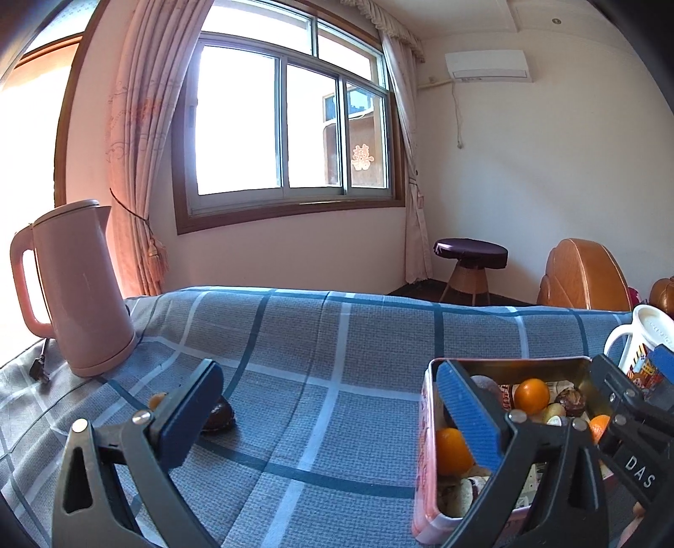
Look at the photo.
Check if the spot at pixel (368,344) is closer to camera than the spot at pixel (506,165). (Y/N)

Y

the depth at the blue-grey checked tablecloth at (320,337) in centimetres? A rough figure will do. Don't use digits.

twenty-eight centimetres

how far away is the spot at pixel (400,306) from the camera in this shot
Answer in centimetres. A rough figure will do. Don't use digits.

twenty-eight centimetres

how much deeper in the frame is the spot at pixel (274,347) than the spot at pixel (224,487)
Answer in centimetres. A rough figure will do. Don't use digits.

fifteen centimetres

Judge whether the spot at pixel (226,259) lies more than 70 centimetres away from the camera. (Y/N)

Y

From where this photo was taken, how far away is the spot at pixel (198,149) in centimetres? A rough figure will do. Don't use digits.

ninety-seven centimetres

